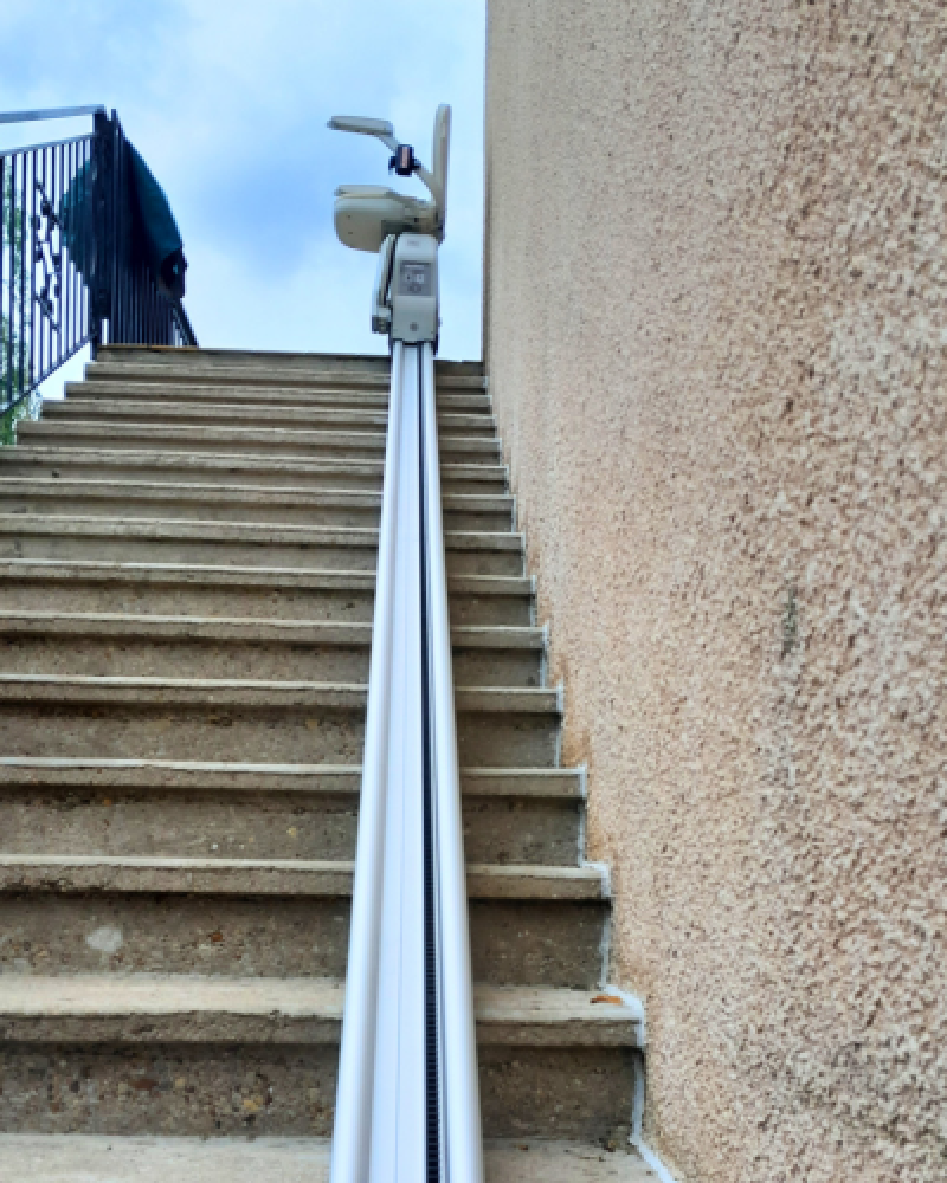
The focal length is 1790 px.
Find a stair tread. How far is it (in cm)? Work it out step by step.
Position in the image: (230, 434)
Edges: (17, 429), (495, 443)
Span in pixels = sqrt((495 - 17)^2 + (443 - 429)^2) = 478 px
Physical span ≈ 125.0 cm
Depth = focal length * physical span / span in pixels = 1790 * 125.0 / 478 = 468.1 cm
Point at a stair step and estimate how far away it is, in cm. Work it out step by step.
Position in the image: (235, 438)
Edges: (17, 434), (495, 453)
Span in pixels = sqrt((495 - 17)^2 + (453 - 434)^2) = 478 px
Physical span ≈ 125.0 cm
Depth = focal length * physical span / span in pixels = 1790 * 125.0 / 478 = 468.1 cm
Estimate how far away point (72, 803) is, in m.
3.35
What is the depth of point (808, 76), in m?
2.53
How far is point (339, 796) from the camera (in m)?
3.35
